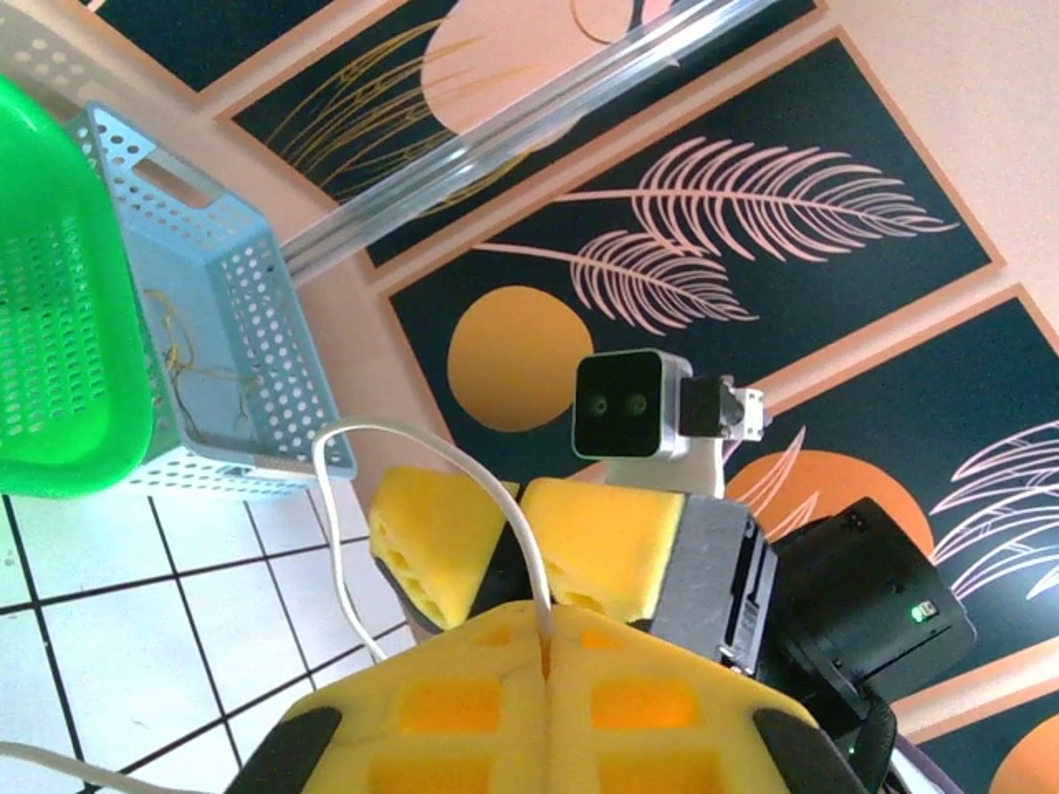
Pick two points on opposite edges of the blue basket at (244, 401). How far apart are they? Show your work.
True span ≈ 29.1 cm
Edges: (185, 164), (236, 497)
Span in the image = √((236 - 185)² + (497 - 164)²) = 337 px
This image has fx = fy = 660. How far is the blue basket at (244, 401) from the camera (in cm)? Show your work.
Distance from the camera = focal length · true span / span in the image = 660 · 29.1 / 337 = 57.0 cm
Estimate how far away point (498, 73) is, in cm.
72.8
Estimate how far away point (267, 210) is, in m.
0.768
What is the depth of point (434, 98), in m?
0.719
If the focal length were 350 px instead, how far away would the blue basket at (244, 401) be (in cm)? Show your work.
Distance from the camera = focal length · true span / span in the image = 350 · 29.1 / 337 = 30.2 cm
